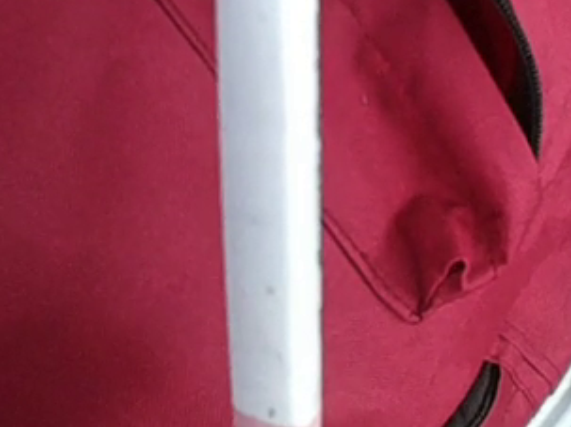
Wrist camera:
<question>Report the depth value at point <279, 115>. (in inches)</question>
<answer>2.8</answer>
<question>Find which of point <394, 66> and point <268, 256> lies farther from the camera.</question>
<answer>point <394, 66></answer>
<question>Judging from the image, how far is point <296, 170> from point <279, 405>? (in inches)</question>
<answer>1.2</answer>
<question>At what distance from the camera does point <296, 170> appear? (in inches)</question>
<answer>2.9</answer>
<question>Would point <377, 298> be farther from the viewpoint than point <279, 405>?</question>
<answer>yes</answer>
